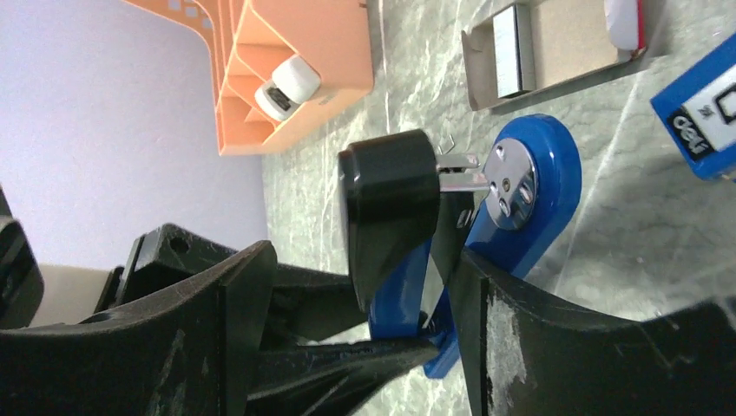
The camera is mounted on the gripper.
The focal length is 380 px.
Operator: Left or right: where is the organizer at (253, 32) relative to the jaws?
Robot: left
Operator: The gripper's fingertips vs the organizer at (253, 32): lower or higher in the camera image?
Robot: lower
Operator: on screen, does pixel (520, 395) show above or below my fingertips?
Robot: below
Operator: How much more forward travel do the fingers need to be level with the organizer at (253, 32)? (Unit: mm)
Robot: 215
